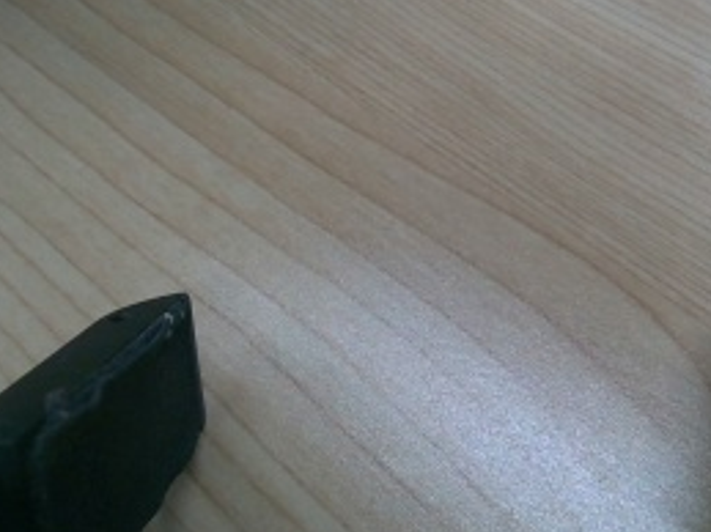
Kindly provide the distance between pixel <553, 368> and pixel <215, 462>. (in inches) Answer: 2.3 inches
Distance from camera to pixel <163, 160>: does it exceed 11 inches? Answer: no
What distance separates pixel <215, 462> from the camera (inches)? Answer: 3.9 inches
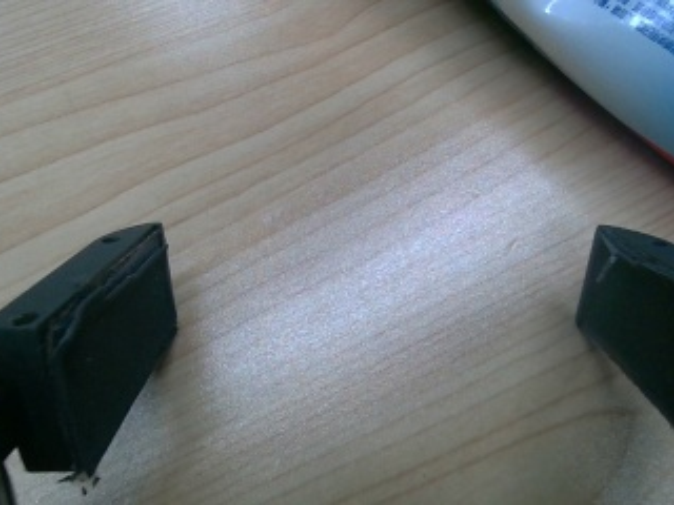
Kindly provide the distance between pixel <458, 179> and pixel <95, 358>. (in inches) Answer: 3.6 inches
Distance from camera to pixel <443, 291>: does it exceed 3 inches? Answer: yes
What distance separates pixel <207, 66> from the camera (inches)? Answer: 5.2 inches
